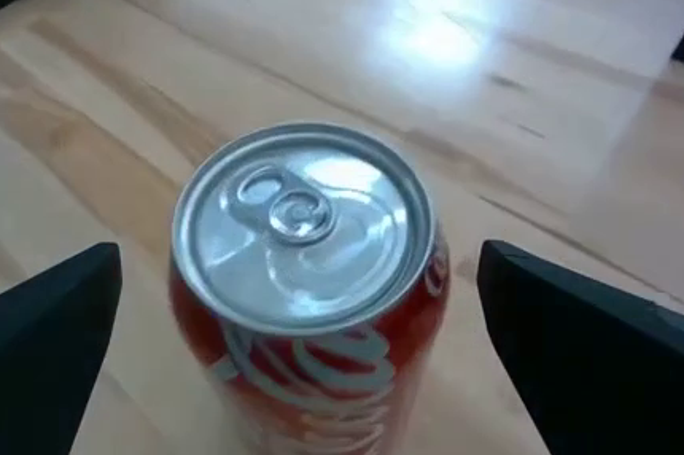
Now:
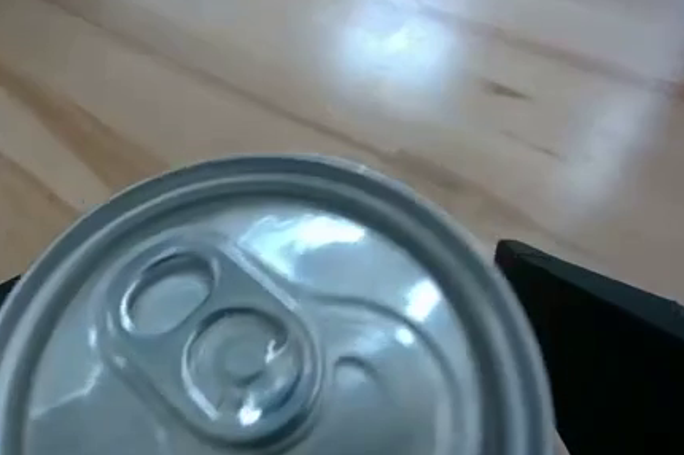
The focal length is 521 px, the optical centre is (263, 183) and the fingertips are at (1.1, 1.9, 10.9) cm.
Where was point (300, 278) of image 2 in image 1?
[327, 182]
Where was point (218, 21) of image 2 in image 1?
[267, 20]
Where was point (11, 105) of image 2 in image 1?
[102, 87]
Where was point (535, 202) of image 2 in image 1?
[520, 171]
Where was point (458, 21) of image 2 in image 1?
[472, 23]
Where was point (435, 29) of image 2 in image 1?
[451, 29]
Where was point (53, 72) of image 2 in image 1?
[132, 59]
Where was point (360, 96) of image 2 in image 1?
[383, 84]
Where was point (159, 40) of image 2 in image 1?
[218, 35]
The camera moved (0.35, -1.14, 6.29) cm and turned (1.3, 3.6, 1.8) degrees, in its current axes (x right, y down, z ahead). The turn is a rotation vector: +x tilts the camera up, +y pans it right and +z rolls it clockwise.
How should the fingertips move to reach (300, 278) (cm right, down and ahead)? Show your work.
Same point in image 1: (327, 182)
Lens distortion: small
With the camera's turn undone = (327, 182) rotated by (-1.3, -3.6, -1.8) degrees = (294, 192)
Shift in y = 192 - 278 = -86 px
Pixels from centre = 192 - 183 = 9 px
Depth = (focal length · move down - pixels from centre · move ahead) / shift = (521 · (-1.14) - 9 · 6.29) / (-86) = (-593.94 - 56.61) / (-86) = -650.55 / (-86) = 7.6 cm
Right of the camera = (x - centre x) · depth / focal length = (300 - 263) · 7.6 / 521 = 0.5 cm
Down from the camera = (y - centre y) · depth / focal length = (278 - 183) · 7.6 / 521 = 1.4 cm
Offset = (right, down, depth) - fingertips = (0.5, 1.4, 7.6) - (1.1, 1.9, 10.9) = (-0.6, -0.5, -3.3) cm
Is that point where the fingertips would close? maybe
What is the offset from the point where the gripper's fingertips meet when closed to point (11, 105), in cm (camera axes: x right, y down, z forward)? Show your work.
Same point in image 1: (102, 87)
Lens distortion: small
With the camera's turn undone = (102, 87) rotated by (-1.3, -3.6, -1.8) degrees = (63, 103)
Shift in x = 63 - 11 = 52 px
Pixels from centre = 63 - 263 = -200 px
Depth = (focal length · move right - pixels from centre · move ahead) / shift = (521 · 0.35 - (-200) · 6.29) / 52 = (182.35 - (-1258)) / 52 = 1440.35 / 52 = 27.7 cm
Right of the camera = (x - centre x) · depth / focal length = (11 - 263) · 27.7 / 521 = -13.4 cm
Down from the camera = (y - centre y) · depth / focal length = (105 - 183) · 27.7 / 521 = -4.1 cm
Offset = (right, down, depth) - fingertips = (-13.4, -4.1, 27.7) - (1.1, 1.9, 10.9) = (-14.5, -6.0, 16.8) cm
Is that point where the fingertips would close? no
